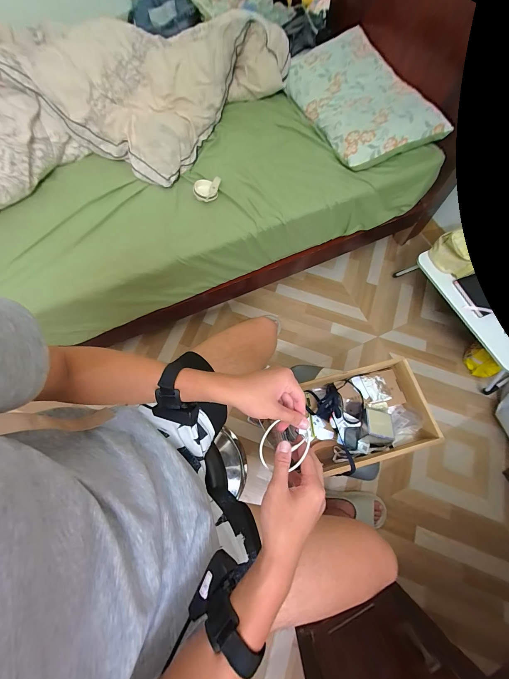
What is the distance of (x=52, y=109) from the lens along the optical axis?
844 mm

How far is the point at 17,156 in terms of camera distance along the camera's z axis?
82.8 centimetres

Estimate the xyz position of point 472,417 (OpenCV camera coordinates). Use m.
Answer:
(1.000, 0.359, 1.192)

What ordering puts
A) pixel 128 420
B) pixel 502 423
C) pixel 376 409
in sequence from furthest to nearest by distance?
1. pixel 502 423
2. pixel 376 409
3. pixel 128 420

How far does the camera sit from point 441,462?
1132 mm

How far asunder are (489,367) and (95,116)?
188.9cm

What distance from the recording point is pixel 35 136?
853mm

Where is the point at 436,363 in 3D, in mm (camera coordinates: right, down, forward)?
(900, 120, 1284)

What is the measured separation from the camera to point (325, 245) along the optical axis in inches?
45.55

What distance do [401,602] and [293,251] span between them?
1196mm

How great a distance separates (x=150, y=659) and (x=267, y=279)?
1101 mm

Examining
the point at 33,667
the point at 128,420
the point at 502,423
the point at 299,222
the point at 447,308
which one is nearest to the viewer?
the point at 33,667

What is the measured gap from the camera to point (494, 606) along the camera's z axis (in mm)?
1008

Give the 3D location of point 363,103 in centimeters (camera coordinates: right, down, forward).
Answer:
(42.4, -91.6, 101.0)

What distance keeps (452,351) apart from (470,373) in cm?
12.4

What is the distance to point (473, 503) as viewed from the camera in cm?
107.1

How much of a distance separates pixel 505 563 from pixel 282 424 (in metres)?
1.338

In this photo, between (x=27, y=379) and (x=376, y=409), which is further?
(x=376, y=409)

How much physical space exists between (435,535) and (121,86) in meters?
2.106

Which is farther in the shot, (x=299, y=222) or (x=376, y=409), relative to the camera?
(x=299, y=222)

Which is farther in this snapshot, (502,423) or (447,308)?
(447,308)

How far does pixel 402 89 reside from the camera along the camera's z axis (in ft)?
3.311

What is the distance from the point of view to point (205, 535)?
0.404 m
